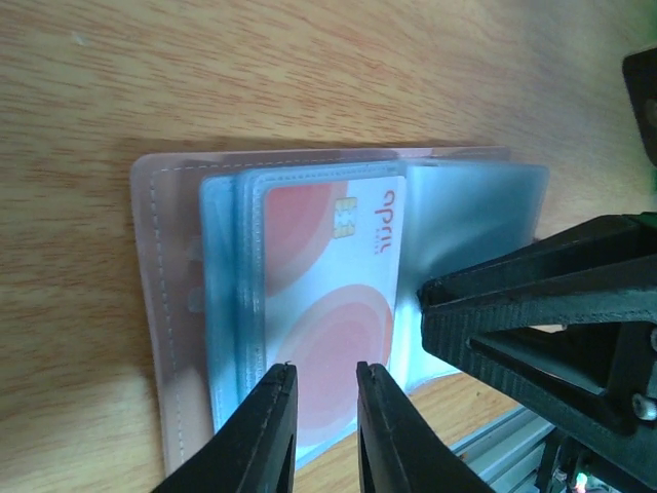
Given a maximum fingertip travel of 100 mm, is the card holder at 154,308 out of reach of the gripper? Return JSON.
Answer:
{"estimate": false}
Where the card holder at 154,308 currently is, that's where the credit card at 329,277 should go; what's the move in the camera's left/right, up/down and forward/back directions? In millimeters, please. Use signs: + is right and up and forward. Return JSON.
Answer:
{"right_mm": -42, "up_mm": -6, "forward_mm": -16}
